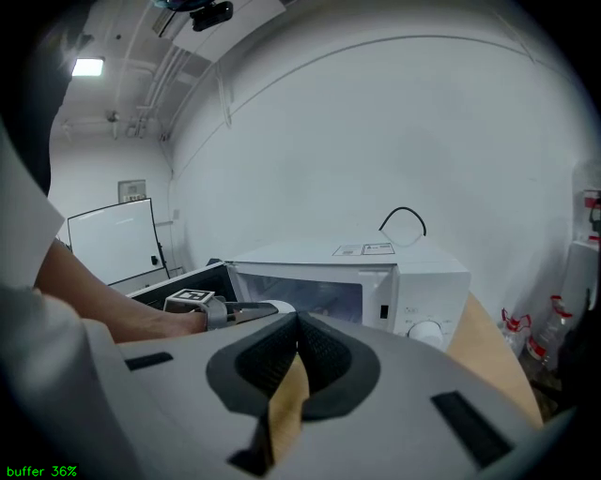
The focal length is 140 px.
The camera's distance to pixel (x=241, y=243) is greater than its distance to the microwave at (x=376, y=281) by ninety-six centimetres.
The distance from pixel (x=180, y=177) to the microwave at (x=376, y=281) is two hundred forty-three centimetres.
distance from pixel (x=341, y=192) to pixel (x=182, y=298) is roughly seventy-one centimetres
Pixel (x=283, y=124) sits seventy-two centimetres from the camera.
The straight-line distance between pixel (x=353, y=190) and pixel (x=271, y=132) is sixty-four centimetres.
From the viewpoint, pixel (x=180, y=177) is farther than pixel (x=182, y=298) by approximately one hundred thirty-seven centimetres.
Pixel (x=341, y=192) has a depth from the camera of sixty-seven centimetres.
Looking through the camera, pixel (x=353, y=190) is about sixty-four centimetres away.
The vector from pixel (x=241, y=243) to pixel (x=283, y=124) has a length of ninety-two centimetres.
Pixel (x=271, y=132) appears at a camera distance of seventy-seven centimetres.
